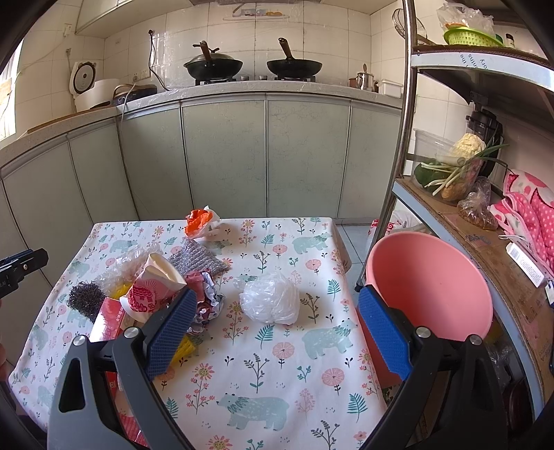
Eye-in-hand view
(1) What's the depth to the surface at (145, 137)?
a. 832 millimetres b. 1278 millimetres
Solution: a. 832 millimetres
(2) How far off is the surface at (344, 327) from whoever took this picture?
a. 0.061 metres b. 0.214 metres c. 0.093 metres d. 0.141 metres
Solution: b. 0.214 metres
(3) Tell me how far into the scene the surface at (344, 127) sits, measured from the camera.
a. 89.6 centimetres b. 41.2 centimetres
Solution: a. 89.6 centimetres
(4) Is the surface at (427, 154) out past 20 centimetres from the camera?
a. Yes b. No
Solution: a. Yes
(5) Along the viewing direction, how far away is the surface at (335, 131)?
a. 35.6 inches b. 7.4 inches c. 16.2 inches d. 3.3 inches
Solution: a. 35.6 inches
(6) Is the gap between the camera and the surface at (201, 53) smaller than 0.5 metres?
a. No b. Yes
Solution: a. No
